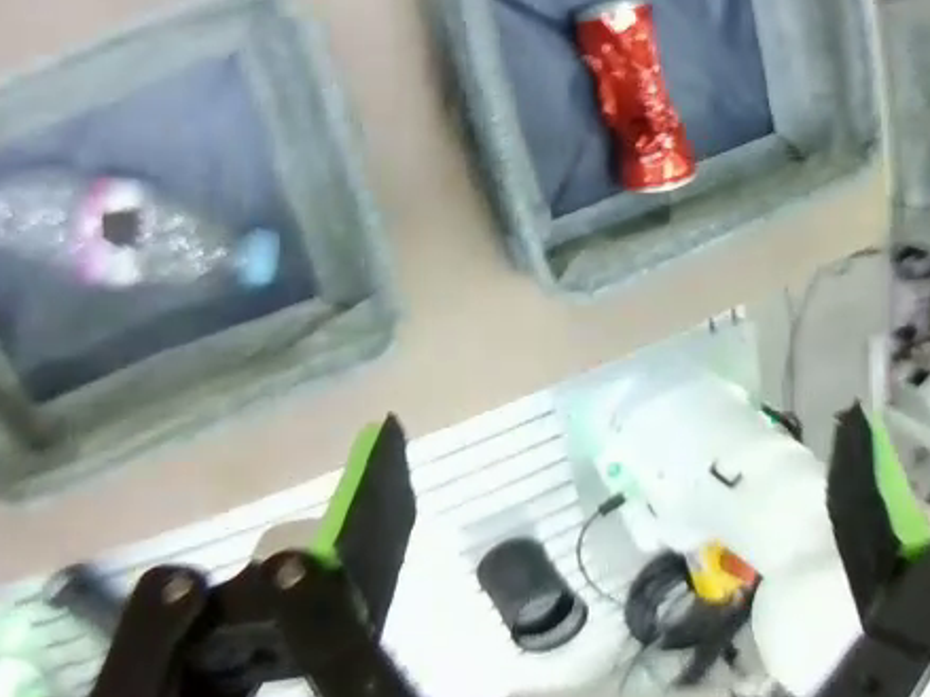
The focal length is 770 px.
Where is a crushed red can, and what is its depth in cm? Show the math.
Location: (617, 32)
Opposite edges: (608, 2), (662, 191)
Size in pixels = √((662 − 608)² + (191 − 2)²) = 197 px
Actual size ≈ 12.6 cm
Distance from the camera = focal length × actual size ÷ size in pixels = 770 × 12.6 ÷ 197 = 49.2 cm
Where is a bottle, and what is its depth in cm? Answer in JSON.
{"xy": [109, 229], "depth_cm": 35.4}
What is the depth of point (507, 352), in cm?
54.1
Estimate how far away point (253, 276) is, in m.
0.413
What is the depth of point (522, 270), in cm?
50.3
